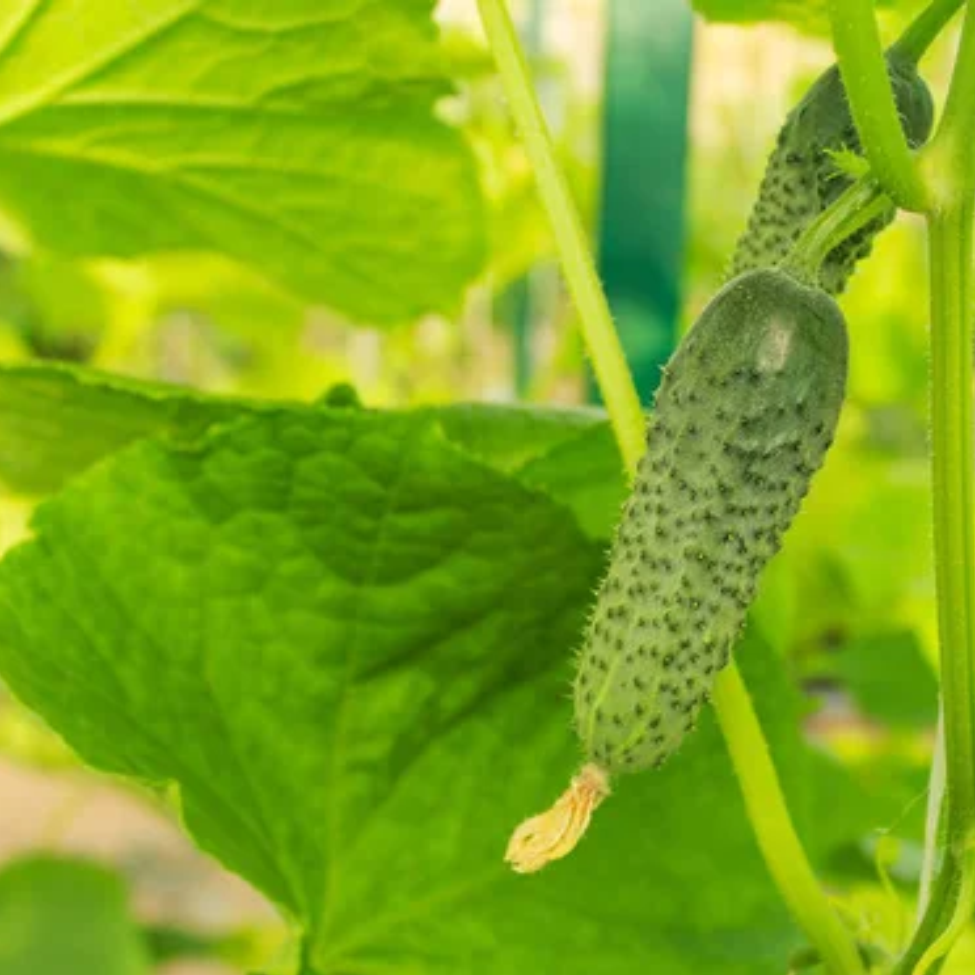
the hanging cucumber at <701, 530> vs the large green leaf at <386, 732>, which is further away The large green leaf.
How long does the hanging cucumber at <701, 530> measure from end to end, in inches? I'd guess 4 inches.
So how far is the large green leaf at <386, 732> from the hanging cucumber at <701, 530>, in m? The distance is about 0.10 metres.
